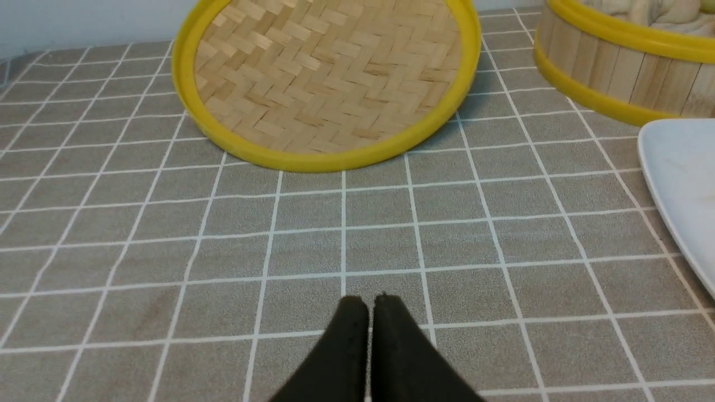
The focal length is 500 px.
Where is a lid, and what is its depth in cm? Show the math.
Pixel: (327, 84)
Opposite edges: (175, 86), (470, 86)
Span in pixels = 470 − 175 = 295 px
True span ≈ 24.0 cm
Depth = focal length × true span ÷ span in pixels = 500 × 24.0 ÷ 295 = 40.7 cm
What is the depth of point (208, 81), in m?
0.431
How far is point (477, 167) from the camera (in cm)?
36.8
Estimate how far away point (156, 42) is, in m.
0.564
